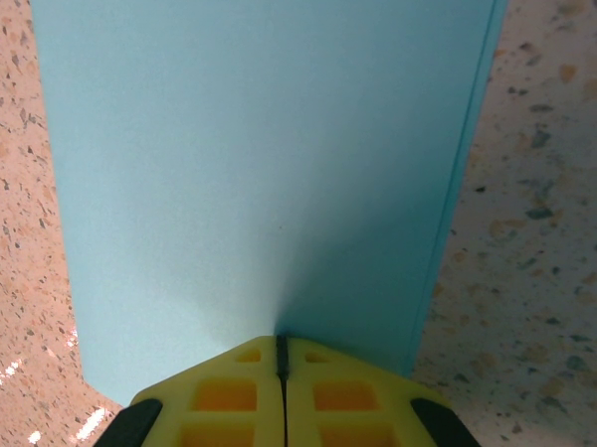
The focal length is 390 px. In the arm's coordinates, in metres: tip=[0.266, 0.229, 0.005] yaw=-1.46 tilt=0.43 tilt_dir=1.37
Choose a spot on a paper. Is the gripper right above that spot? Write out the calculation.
Paper: at (259, 149)
Going straight down, the gripper lands at: (286, 356)
Gap right in the image ≈ -0.005 m
Gap up in the image ≈ 0.050 m
Image right, in the arm's axes = (cos(yaw), sin(yaw)) = (cos(-1.46), sin(-1.46)) = (0.111, -0.994)
Image up, in the arm's axes = (-sin(yaw), cos(yaw)) = (0.994, 0.111)
Move = gap right * image right + gap up * image up = -0.005 * (0.111, -0.994) + 0.050 * (0.994, 0.111) = (0.049, 0.011) m
Goal = tip + move = (0.266, 0.229) + (0.049, 0.011) = (0.315, 0.240) m
Length of the move = sqrt(0.049^2 + 0.011^2) = 0.050 m
Lined up (within 0.02 m)? 0.050 >= 0.02, so no
